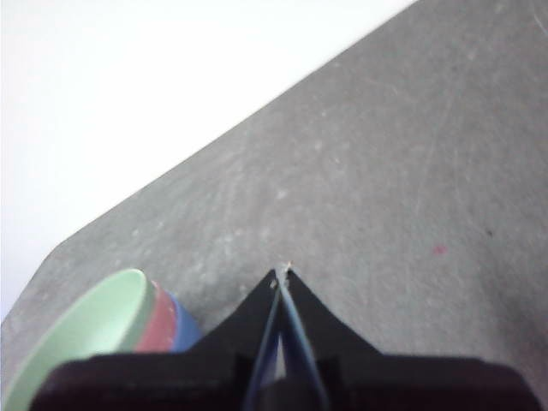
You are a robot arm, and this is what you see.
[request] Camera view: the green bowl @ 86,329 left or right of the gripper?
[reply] Left, I think.
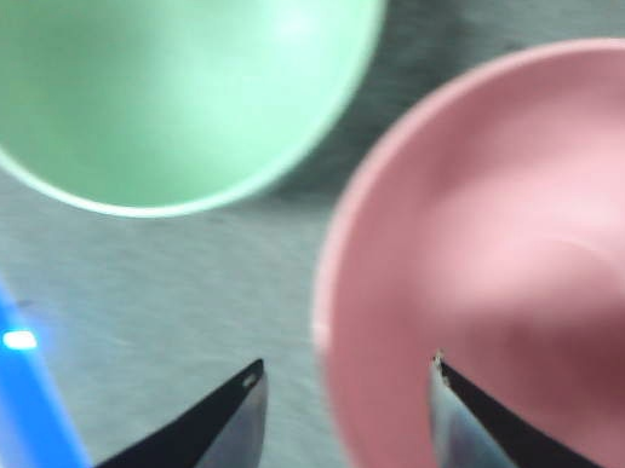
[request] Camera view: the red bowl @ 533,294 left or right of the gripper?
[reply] Right, I think.
